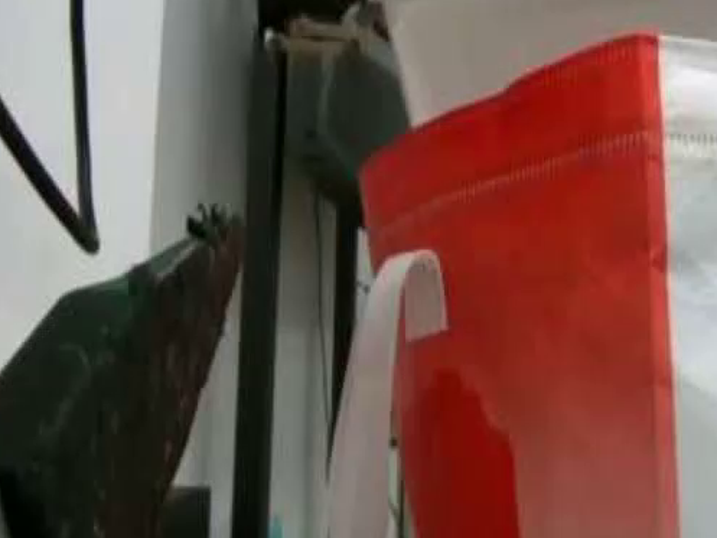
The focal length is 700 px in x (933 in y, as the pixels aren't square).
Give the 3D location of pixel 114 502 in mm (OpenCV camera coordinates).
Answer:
(-28, 21, 89)

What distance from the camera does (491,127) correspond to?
0.746 ft

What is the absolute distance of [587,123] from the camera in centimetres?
20.2

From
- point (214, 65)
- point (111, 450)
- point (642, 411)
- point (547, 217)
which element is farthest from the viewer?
point (214, 65)

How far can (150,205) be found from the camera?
92.6cm

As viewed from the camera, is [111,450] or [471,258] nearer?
[111,450]

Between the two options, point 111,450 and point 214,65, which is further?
point 214,65

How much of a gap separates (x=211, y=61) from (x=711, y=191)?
0.956 metres

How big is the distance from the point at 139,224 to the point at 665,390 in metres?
0.831

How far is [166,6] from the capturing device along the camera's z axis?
0.948 metres

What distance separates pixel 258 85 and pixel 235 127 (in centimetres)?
11.0

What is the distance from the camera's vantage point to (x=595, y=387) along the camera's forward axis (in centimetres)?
19.2

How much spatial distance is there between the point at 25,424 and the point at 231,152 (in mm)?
1064

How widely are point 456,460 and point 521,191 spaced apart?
6.8cm

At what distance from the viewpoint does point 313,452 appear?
1346mm

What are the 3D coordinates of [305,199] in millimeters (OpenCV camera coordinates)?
(-85, -88, 1213)

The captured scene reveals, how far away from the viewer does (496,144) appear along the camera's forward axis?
22.6 cm

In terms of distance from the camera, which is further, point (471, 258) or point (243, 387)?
point (243, 387)

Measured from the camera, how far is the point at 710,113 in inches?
7.52

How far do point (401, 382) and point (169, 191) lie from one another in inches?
29.93

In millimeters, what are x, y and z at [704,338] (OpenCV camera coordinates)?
(95, 15, 180)

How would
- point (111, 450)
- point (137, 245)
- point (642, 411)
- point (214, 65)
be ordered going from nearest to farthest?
point (111, 450) → point (642, 411) → point (137, 245) → point (214, 65)

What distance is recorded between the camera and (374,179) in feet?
0.895
